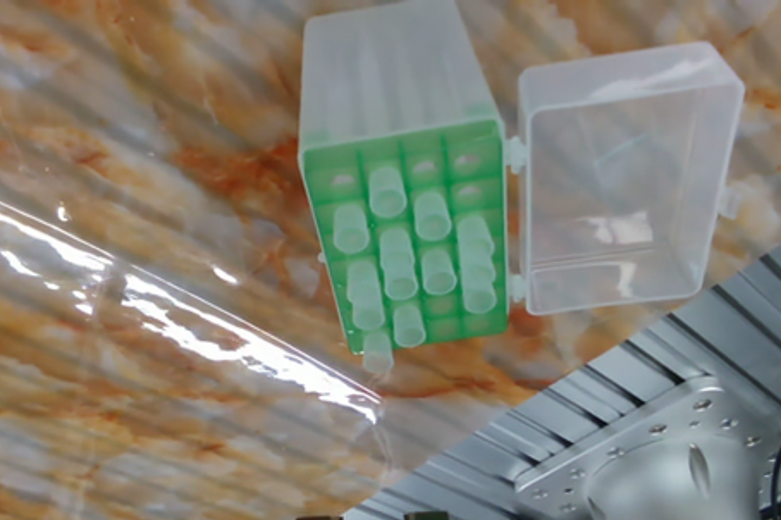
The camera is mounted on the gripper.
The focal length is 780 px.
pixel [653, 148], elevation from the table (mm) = 117
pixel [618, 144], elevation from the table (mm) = 116
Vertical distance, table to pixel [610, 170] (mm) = 113
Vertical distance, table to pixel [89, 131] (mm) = 0
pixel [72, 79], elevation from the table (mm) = 0
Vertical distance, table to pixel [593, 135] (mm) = 115
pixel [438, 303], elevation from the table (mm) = 139
